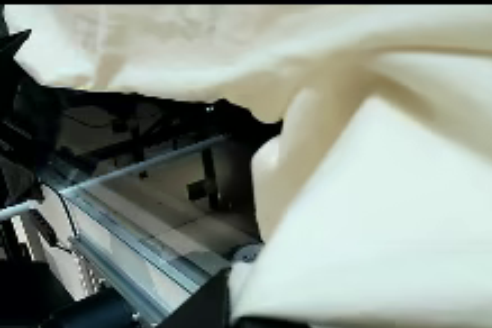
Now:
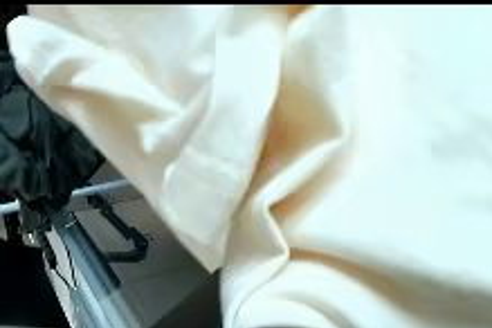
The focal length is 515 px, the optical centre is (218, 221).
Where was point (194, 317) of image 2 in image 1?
on the gripper
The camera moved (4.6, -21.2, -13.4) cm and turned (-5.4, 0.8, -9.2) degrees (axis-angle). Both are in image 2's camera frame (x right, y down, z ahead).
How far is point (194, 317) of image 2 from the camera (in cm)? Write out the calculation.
In image 1: it moves with the camera, so can't triangulate
Depth ≈ 12.5 cm
